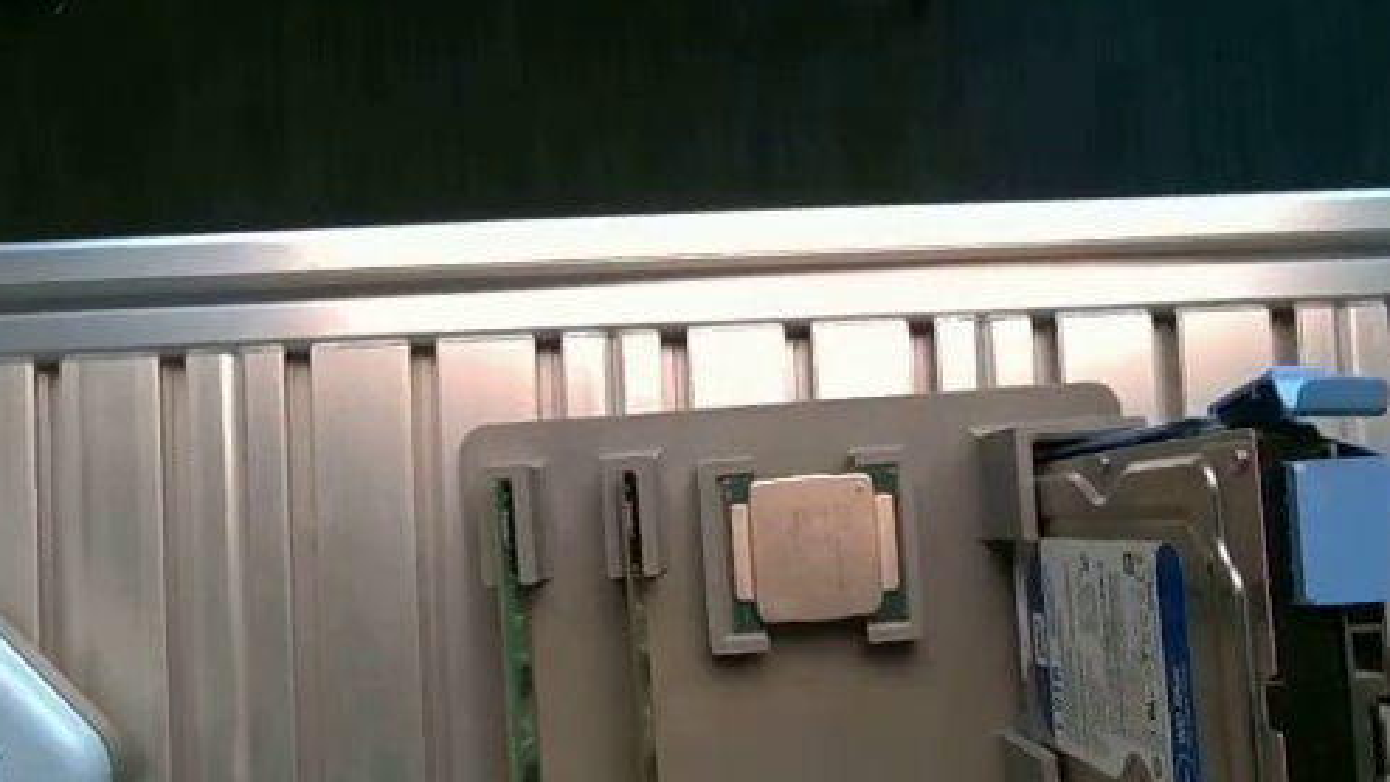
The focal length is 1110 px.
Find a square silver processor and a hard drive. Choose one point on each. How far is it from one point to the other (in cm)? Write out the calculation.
Square silver processor: at (814, 535), depth ≈ 33.2 cm
Hard drive: at (1208, 684), depth ≈ 22.2 cm
Difference across the image ≈ 7.3 cm
Depth difference = 33.2 - 22.2 = 11.0 cm
Distance = √(difference across the image² + depth difference²) = √(7.3² + 11.0²) = 13.2 cm
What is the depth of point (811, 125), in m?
1.221
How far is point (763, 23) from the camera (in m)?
1.227
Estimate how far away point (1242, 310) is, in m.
0.363
